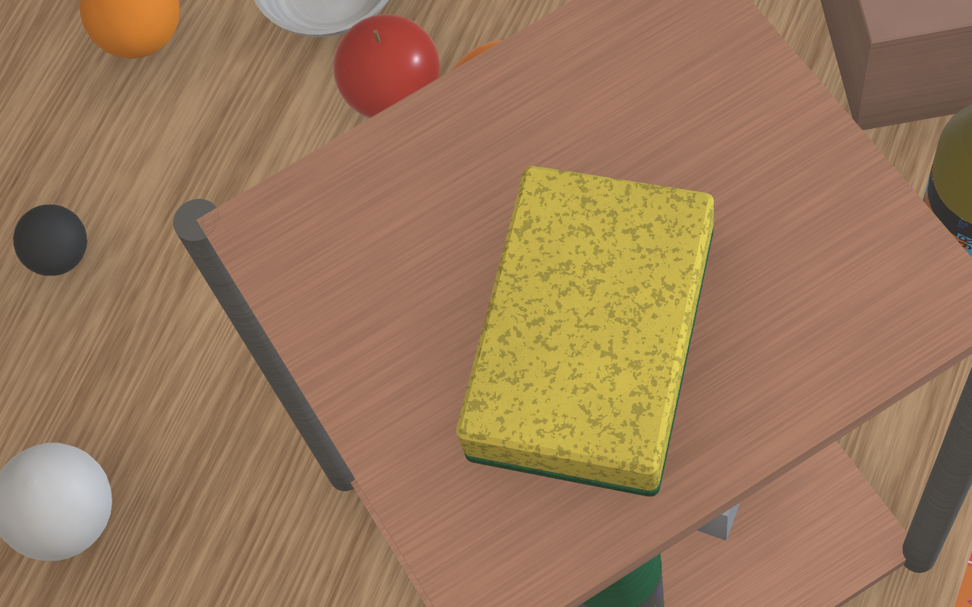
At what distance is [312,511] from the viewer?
0.94m

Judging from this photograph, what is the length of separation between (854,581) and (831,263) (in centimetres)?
30.7

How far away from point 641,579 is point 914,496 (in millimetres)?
196

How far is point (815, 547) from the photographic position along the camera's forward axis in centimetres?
89.2

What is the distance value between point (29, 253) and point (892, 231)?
1.814 ft

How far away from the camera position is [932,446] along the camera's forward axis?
0.92 m

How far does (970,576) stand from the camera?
163.5 cm

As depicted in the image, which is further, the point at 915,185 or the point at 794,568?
the point at 915,185

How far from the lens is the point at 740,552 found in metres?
0.90

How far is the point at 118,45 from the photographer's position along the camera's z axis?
1048 mm

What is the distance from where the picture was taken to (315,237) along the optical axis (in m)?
0.66

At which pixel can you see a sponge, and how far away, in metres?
[588,330], 0.597 metres

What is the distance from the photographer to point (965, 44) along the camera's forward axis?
3.055 ft

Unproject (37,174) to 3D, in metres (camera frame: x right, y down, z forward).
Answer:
(-0.279, -0.080, 1.056)

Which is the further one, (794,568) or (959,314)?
(794,568)

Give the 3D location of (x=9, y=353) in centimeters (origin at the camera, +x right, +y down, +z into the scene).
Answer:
(-28.3, 3.0, 100.6)

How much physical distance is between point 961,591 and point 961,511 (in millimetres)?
775

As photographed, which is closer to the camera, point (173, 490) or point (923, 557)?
point (923, 557)
